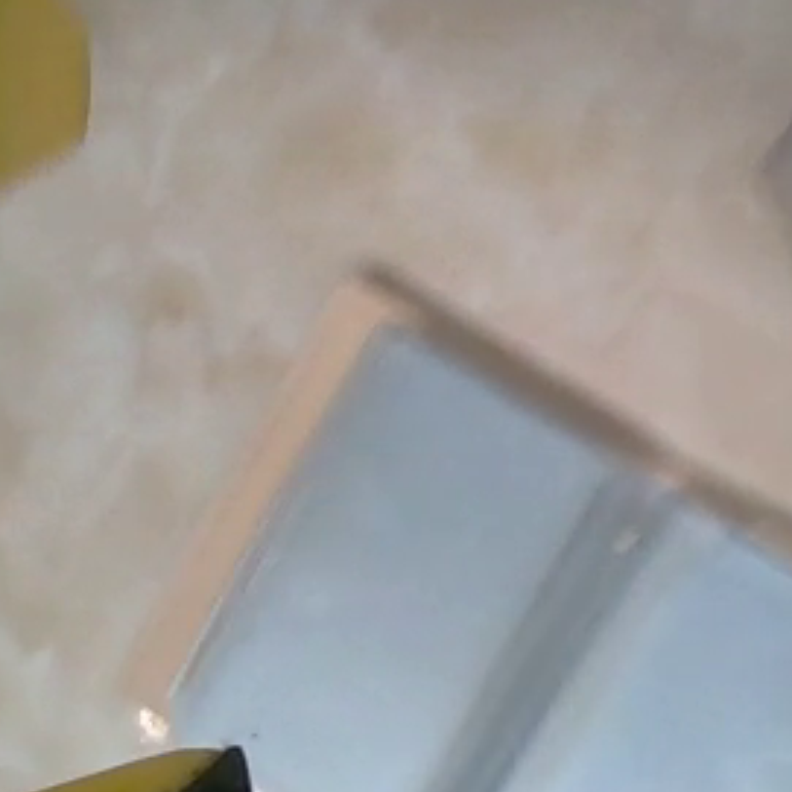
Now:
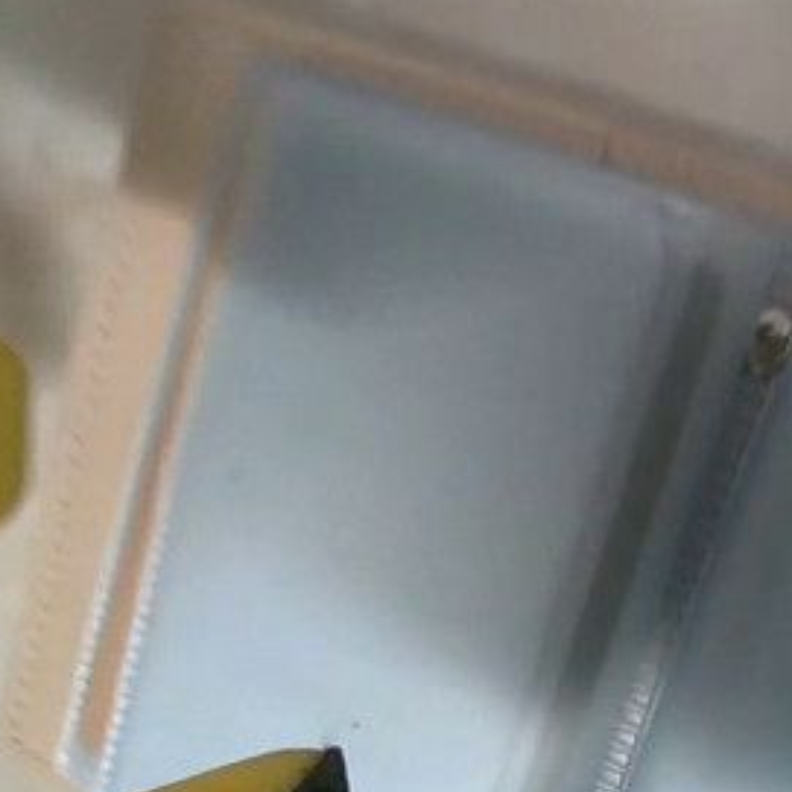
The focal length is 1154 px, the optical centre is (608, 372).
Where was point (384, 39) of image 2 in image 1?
[483, 333]
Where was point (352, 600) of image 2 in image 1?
[384, 633]
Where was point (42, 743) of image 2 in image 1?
[150, 682]
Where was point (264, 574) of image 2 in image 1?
[333, 607]
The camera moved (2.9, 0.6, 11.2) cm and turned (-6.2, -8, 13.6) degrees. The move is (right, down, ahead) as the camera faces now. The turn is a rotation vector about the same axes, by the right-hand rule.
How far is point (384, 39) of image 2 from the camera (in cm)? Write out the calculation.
Same point in image 1: (483, 333)
Lens distortion: small
Corrected for the turn = (483, 333) rotated by (6.2, 8, -13.6) degrees = (622, 220)
Disparity in x = 622 - 384 = 238 px
Pixels from centre = 622 - 608 = 14 px
Depth = (focal length · move right - pixels from centre · move ahead) / disparity = (1154 · 2.9 - 14 · 11.2) / 238 = (3346.6 - 156.8) / 238 = 3189.8 / 238 = 13.4 cm
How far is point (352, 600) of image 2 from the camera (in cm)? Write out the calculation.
Same point in image 1: (384, 633)
Lens distortion: small
Corrected for the turn = (384, 633) rotated by (6.2, 8, -13.6) degrees = (600, 528)
Disparity in x = 600 - 352 = 248 px
Pixels from centre = 600 - 608 = -8 px
Depth = (focal length · move right - pixels from centre · move ahead) / disparity = (1154 · 2.9 - (-8) · 11.2) / 248 = (3346.6 - (-89.6)) / 248 = 3436.2 / 248 = 13.9 cm
